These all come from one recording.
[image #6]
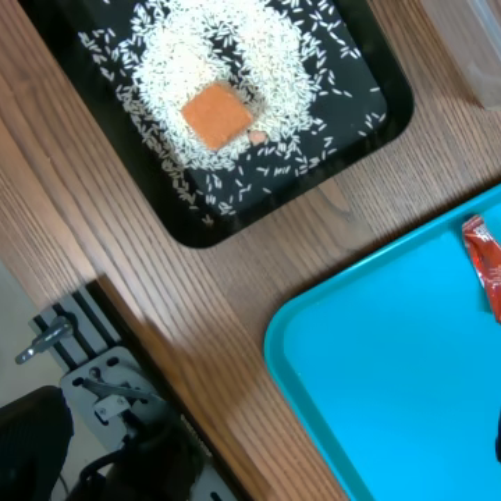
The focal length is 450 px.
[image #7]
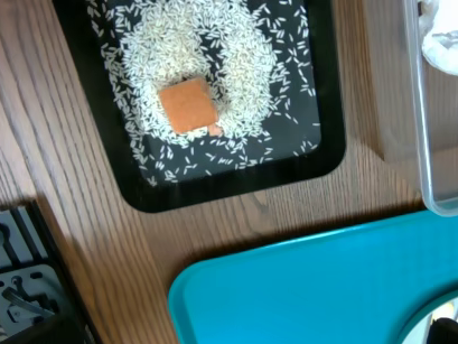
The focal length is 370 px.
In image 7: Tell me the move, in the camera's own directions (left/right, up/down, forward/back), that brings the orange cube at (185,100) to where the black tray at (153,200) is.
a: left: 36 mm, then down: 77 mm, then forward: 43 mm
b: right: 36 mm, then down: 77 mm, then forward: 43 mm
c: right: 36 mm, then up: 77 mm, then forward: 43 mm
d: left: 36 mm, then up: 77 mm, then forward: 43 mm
a
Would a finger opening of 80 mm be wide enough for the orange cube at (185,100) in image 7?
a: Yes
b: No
a
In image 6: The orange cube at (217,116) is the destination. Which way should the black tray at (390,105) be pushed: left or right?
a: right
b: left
b
